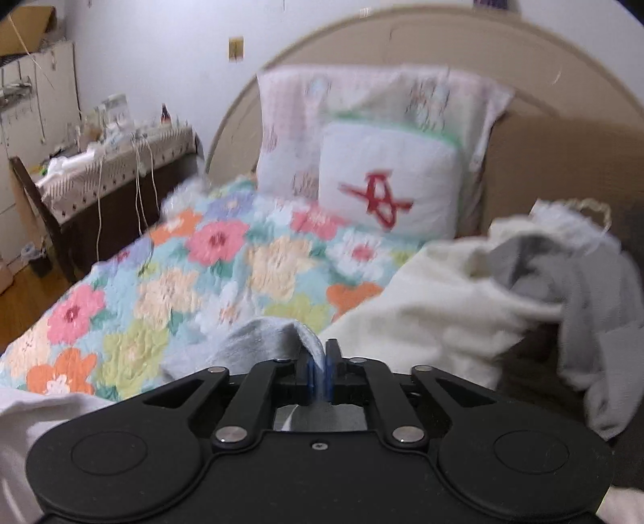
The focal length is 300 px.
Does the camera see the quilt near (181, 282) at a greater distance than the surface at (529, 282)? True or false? true
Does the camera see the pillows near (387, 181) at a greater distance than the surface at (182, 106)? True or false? false
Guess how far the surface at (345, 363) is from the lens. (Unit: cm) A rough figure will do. Somewhere near 10 cm.
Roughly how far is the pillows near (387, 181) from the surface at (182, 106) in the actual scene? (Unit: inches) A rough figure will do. I get 42 in.
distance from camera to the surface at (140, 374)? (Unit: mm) I'd say 388 mm.
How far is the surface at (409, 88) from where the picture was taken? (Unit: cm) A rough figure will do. It's roughly 55 cm from the lens.
